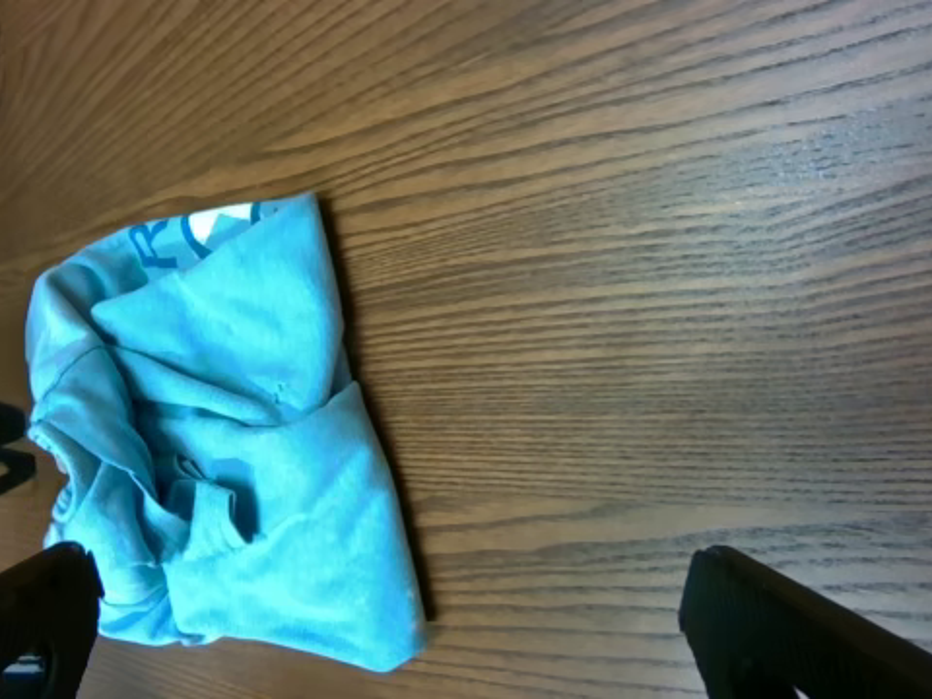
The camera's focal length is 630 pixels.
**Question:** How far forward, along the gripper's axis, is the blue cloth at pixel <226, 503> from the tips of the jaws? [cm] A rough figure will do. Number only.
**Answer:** 15

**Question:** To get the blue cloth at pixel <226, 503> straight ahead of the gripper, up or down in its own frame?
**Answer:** down

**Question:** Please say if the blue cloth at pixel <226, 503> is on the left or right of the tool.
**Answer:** left

